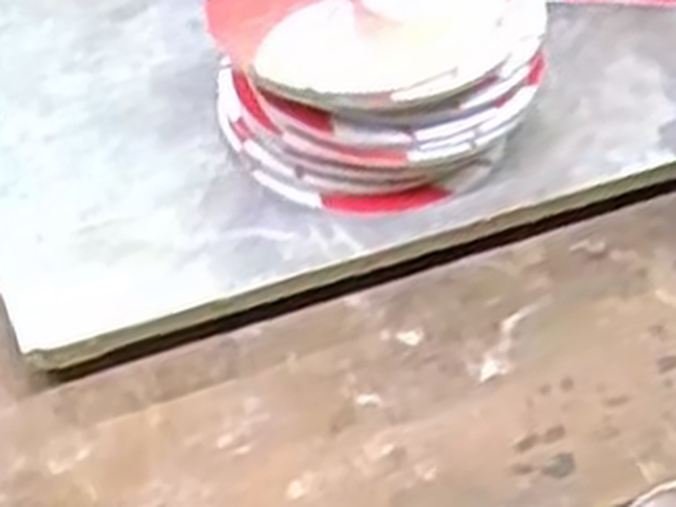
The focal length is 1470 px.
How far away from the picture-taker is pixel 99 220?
0.517m

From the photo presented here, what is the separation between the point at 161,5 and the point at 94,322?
0.575 feet

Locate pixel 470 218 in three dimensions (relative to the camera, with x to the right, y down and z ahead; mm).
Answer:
(46, -12, 512)

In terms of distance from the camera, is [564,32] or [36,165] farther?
[564,32]

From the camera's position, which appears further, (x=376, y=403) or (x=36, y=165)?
(x=36, y=165)

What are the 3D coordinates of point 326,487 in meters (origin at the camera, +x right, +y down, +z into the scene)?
(-0.004, 0.073, 0.454)

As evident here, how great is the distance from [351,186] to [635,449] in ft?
0.439

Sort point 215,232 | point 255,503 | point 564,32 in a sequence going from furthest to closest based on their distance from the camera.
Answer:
1. point 564,32
2. point 215,232
3. point 255,503

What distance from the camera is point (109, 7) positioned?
607mm

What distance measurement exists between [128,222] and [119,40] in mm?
106

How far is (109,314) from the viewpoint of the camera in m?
0.484

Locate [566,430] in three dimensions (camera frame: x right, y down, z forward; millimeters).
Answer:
(73, 57, 468)

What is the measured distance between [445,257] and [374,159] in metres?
0.045

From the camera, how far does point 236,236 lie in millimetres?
512

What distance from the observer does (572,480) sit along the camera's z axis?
1.479 ft

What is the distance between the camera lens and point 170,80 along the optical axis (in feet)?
1.871

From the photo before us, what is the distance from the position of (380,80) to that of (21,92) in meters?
0.164

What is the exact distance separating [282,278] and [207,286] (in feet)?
0.086

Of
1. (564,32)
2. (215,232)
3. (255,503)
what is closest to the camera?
(255,503)

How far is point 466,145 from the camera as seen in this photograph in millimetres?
497

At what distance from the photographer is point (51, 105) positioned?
56.2 centimetres

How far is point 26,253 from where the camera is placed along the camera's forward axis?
0.504 metres
